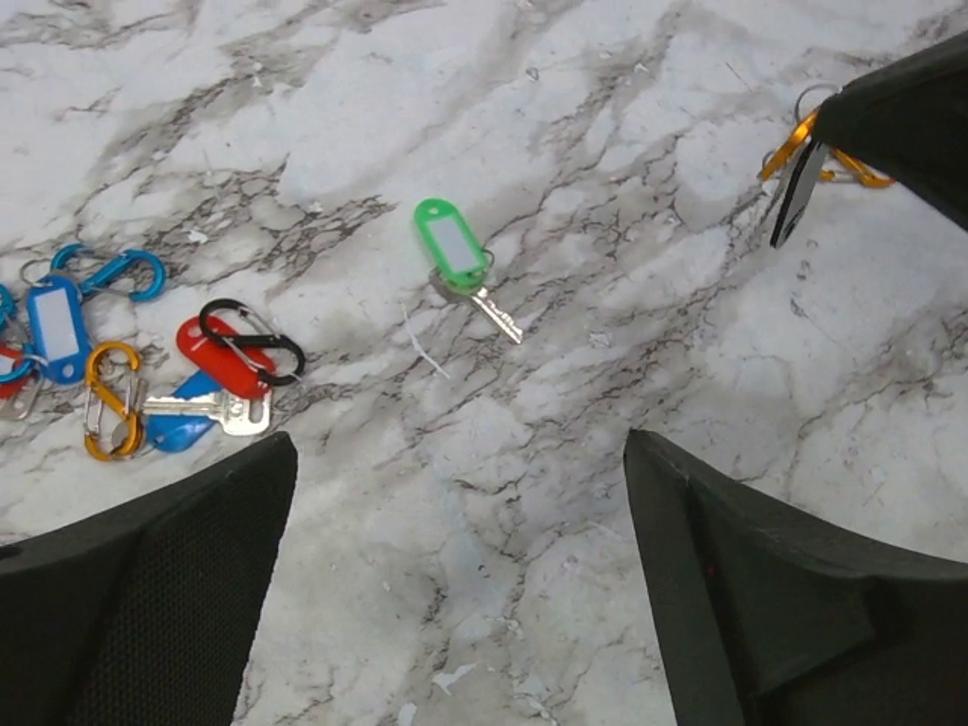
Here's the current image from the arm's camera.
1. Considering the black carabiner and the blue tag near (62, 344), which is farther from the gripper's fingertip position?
blue tag
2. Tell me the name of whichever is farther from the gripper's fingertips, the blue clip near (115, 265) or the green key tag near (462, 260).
blue clip
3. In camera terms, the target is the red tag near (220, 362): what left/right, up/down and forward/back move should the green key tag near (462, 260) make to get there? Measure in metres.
0.102 left, 0.046 down, 0.020 back
